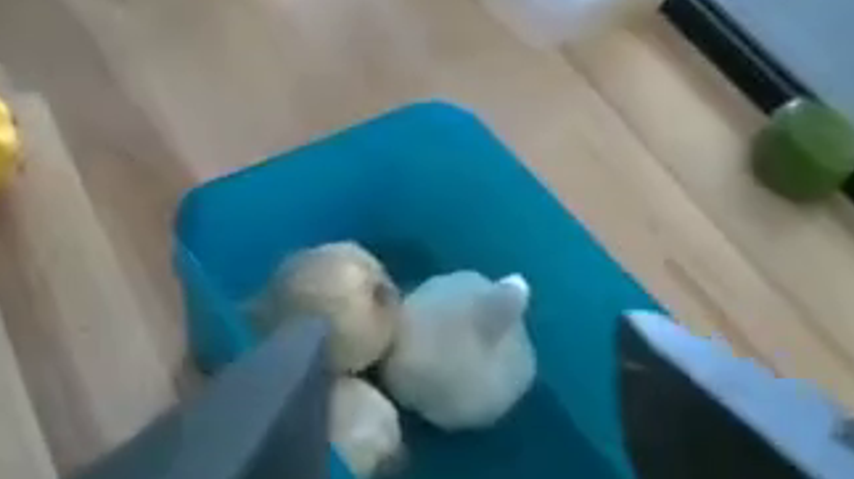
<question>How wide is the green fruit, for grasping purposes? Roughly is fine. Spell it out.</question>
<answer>Five centimetres</answer>
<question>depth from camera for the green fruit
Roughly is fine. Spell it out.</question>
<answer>Forty-three centimetres</answer>
